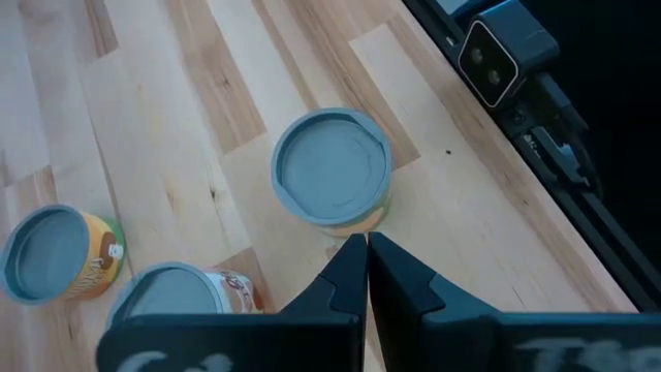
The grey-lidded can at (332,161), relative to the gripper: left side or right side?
left
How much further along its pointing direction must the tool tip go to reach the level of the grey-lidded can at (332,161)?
around 81 millimeters
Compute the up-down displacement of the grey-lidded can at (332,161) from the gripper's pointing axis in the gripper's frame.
7 millimeters up
